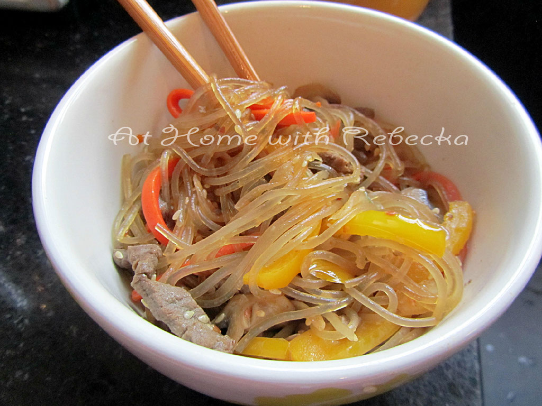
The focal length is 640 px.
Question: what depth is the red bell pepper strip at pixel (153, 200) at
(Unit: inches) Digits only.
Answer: 7.9

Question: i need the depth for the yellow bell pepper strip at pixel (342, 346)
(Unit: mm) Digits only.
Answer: 178

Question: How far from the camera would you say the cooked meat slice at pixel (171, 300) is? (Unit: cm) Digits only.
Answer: 17.8

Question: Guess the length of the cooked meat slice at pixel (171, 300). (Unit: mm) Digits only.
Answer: 42

